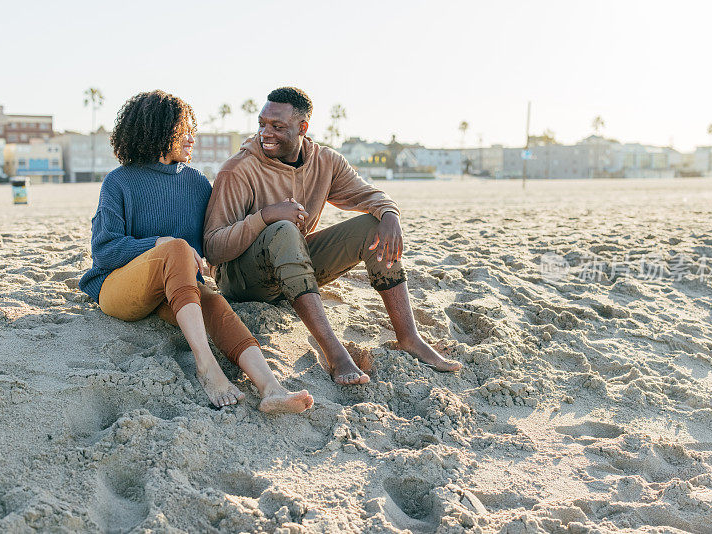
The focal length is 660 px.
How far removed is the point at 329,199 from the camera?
11.9 feet

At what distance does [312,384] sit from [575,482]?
3.83 ft

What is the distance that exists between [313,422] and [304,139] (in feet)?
4.86

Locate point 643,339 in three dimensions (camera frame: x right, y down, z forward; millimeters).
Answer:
(1773, 447, 4042)

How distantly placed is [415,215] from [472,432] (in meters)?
7.30

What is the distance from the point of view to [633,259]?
18.8ft

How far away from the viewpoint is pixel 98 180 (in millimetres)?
52314

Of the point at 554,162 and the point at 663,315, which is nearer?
the point at 663,315

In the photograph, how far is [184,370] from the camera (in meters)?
2.90

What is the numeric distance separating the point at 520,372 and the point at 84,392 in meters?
2.07

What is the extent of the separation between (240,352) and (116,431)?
1.92 ft

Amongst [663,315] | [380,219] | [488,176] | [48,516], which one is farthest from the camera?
[488,176]

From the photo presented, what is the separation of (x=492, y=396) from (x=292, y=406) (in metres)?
1.05

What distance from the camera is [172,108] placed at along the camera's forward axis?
303 cm

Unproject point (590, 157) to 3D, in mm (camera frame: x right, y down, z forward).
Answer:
(26708, -12471, 74695)

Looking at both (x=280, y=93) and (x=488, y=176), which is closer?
(x=280, y=93)

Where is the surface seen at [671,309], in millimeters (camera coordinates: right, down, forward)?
(2208, 297, 4585)

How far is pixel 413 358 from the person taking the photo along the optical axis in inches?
126

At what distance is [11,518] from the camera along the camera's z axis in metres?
1.89

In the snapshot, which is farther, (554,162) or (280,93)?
(554,162)

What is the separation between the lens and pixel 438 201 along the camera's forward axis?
14968 millimetres

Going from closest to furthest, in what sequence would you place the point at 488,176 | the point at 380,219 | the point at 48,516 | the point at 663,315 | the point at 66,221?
the point at 48,516 → the point at 380,219 → the point at 663,315 → the point at 66,221 → the point at 488,176

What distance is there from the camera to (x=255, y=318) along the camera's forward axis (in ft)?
11.1
